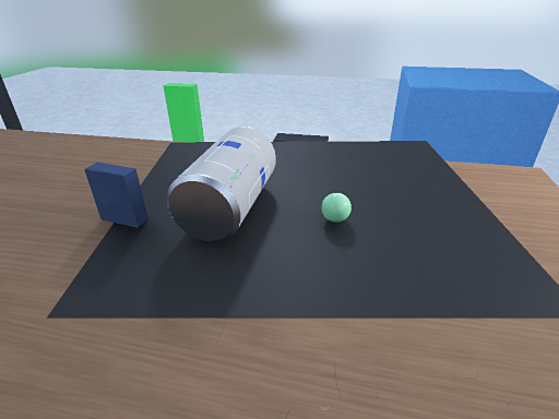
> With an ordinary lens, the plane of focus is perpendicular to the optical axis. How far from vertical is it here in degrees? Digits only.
32
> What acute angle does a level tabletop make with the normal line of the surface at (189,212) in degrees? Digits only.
0
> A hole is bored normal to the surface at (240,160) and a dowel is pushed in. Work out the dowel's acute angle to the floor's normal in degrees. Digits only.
36
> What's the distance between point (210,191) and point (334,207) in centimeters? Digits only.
11.3
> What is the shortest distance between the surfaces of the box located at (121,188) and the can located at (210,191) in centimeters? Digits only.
3.7
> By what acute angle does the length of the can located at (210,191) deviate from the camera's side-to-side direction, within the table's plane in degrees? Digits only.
76
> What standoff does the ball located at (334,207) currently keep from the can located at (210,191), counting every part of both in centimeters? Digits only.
6.0
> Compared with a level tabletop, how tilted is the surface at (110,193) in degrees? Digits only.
90
